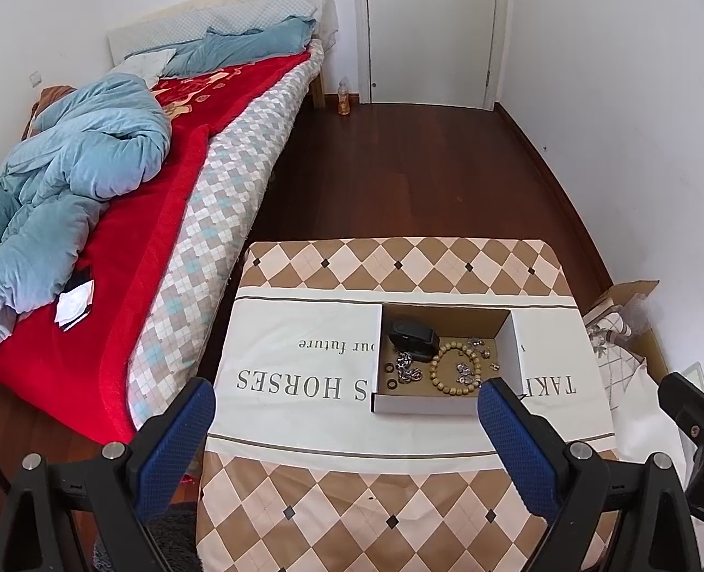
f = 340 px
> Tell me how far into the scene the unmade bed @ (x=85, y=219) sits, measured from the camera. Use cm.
Roughly 54.8 centimeters.
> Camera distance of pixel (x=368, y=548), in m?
The camera is 0.294 meters from pixel (x=368, y=548).
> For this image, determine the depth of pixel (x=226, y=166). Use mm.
Its depth is about 729 millimeters.
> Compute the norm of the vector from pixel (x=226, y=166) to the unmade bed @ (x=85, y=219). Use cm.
Straight line: 36.2 centimeters.
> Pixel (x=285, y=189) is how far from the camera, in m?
About 1.430 meters.
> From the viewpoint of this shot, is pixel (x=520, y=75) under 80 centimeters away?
nope
